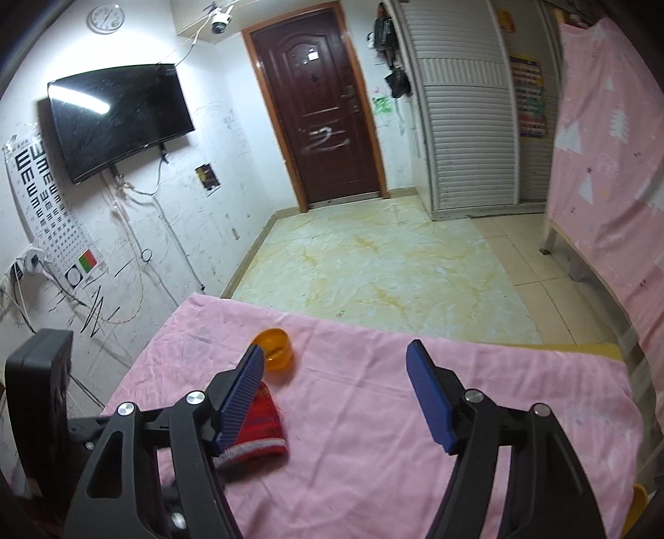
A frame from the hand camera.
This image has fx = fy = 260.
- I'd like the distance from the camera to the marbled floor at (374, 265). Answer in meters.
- Approximately 1.574 m
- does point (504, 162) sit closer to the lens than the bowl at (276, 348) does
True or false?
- False
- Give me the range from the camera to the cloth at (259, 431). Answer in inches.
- Approximately 6.4 in
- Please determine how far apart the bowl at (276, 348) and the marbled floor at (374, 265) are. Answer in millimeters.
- Approximately 1390 mm
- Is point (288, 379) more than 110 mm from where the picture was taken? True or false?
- True
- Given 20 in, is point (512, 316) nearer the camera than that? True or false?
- False
